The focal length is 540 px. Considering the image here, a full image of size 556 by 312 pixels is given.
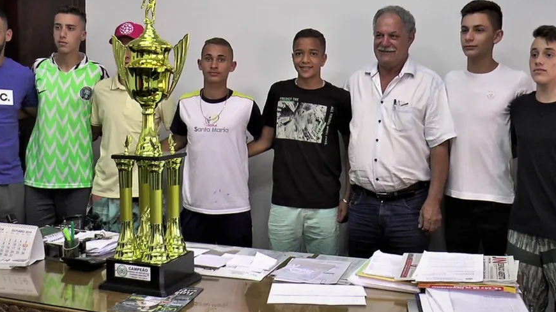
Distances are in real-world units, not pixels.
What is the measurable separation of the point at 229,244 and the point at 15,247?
1083 mm

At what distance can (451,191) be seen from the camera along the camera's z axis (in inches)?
97.7

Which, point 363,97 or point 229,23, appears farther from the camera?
point 229,23

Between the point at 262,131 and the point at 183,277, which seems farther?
the point at 262,131

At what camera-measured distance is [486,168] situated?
7.83 ft

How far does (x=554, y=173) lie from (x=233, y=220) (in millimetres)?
1424

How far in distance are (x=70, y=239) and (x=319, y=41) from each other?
1.41 meters

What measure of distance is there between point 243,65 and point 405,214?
1361mm

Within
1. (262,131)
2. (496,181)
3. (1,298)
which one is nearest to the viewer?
(1,298)

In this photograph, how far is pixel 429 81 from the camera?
2.45 meters

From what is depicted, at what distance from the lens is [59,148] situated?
9.17ft

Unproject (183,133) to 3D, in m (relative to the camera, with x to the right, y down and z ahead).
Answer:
(-0.49, -0.12, 2.80)

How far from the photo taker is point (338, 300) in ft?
5.07

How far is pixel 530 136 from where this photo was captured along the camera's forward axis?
2.11 metres

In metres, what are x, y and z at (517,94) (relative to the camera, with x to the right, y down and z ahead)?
(1.03, -0.27, 2.35)

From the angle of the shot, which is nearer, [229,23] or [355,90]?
[355,90]

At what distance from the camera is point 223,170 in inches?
104

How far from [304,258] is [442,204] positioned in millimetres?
1090

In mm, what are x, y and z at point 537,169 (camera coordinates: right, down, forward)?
(994, 51, 2089)

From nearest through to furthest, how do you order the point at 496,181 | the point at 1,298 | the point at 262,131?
the point at 1,298
the point at 496,181
the point at 262,131

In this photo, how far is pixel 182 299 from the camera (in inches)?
60.7

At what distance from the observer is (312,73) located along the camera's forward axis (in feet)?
8.42

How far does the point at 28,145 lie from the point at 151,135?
4.93ft
